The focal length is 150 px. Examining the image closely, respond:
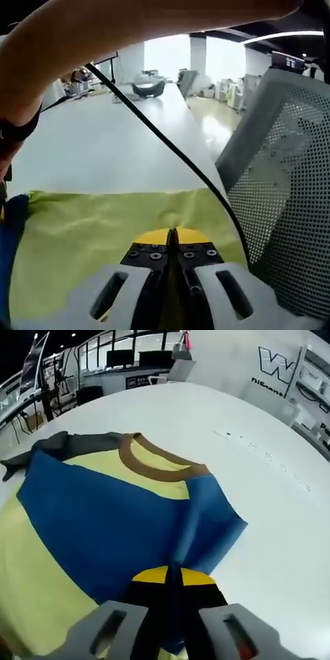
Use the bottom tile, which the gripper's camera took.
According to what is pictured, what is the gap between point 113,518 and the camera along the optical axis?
0.138 metres

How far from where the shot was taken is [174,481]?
0.575 feet

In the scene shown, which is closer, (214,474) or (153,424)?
(214,474)

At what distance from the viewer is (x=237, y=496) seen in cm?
17.3

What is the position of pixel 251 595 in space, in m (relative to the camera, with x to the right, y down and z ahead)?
(0.087, 0.100, 0.099)

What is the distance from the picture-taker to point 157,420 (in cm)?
28.8

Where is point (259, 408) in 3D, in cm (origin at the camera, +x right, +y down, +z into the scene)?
(66.0, -63.4, 73.2)

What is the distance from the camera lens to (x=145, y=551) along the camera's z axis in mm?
122

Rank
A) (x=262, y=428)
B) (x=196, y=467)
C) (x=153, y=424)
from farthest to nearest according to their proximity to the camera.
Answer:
(x=262, y=428) → (x=153, y=424) → (x=196, y=467)

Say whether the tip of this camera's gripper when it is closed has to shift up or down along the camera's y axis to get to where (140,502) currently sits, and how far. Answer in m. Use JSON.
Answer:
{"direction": "up", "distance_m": 0.053}

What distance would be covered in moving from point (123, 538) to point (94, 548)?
2.9 cm

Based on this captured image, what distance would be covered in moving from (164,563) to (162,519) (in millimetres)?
45

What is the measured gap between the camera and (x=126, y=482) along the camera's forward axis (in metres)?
0.168

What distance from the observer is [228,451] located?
235 mm

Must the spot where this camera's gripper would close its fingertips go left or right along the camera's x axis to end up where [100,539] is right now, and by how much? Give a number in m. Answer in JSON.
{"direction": "left", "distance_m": 0.077}

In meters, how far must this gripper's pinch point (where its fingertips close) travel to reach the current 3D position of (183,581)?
0.039

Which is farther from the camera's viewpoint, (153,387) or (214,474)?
(153,387)

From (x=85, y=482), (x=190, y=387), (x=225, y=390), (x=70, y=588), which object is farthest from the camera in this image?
(x=225, y=390)

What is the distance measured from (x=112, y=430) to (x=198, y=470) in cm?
19.1

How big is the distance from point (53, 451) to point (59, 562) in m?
0.193

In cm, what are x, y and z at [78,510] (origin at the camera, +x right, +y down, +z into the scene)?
(-9.5, 1.7, 13.8)

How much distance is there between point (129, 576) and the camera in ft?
0.345

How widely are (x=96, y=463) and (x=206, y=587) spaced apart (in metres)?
0.197

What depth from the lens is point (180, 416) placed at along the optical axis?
0.309 m

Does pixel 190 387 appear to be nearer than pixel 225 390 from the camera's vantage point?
Yes

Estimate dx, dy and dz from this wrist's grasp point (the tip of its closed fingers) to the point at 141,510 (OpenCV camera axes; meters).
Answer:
(-0.040, -0.045, 0.022)

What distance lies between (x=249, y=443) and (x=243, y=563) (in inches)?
10.32
